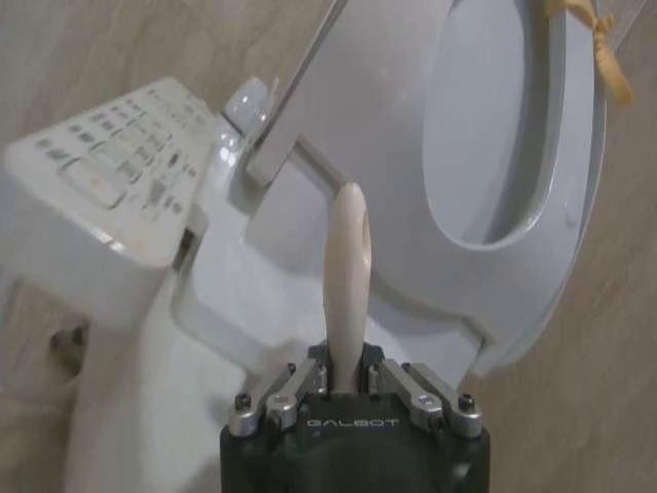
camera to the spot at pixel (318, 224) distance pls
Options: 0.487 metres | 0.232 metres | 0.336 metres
0.336 metres
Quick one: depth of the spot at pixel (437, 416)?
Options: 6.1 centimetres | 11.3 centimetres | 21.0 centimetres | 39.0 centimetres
11.3 centimetres
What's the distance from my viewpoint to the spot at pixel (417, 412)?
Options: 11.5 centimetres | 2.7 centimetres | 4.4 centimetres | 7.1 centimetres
11.5 centimetres
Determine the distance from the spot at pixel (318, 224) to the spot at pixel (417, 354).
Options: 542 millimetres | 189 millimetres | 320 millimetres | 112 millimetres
189 millimetres
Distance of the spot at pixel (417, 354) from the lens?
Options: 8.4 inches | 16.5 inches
16.5 inches
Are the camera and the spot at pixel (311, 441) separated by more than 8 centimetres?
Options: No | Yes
Yes
